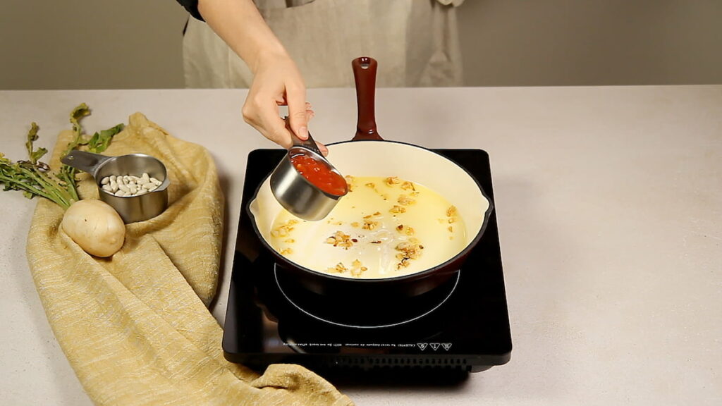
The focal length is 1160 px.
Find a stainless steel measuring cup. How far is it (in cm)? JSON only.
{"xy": [121, 169], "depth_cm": 135.2}
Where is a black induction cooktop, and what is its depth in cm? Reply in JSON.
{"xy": [366, 325], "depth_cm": 114.4}
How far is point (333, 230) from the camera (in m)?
1.263
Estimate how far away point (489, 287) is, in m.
1.192
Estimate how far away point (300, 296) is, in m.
1.179
